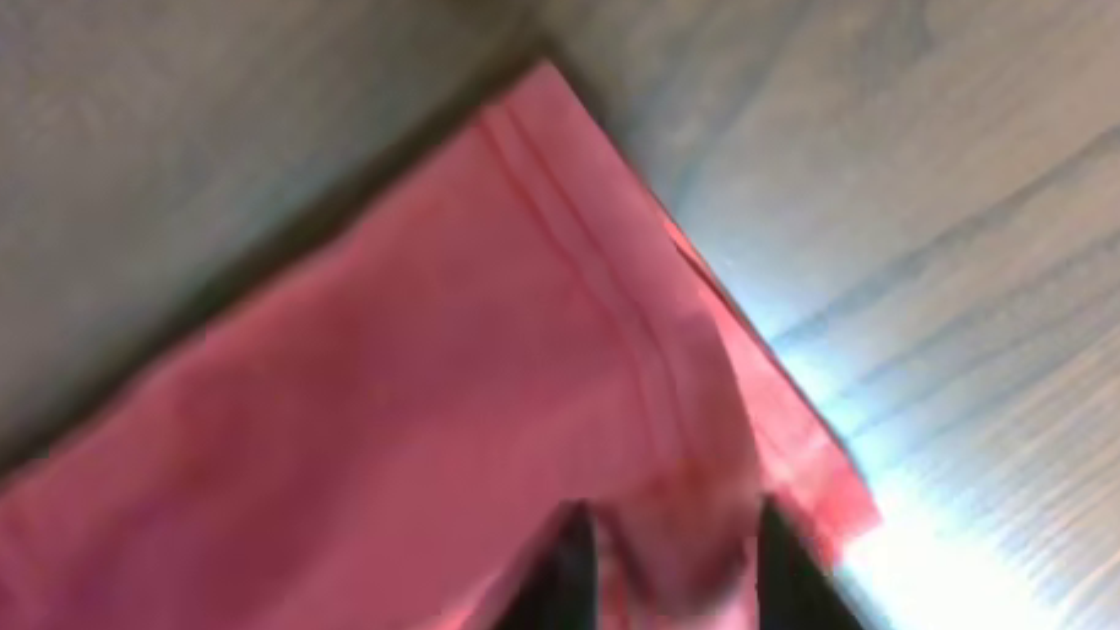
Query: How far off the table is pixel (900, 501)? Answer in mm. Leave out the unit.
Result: 0
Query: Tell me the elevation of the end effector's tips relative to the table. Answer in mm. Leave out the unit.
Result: 97
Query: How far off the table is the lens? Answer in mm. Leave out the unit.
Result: 175
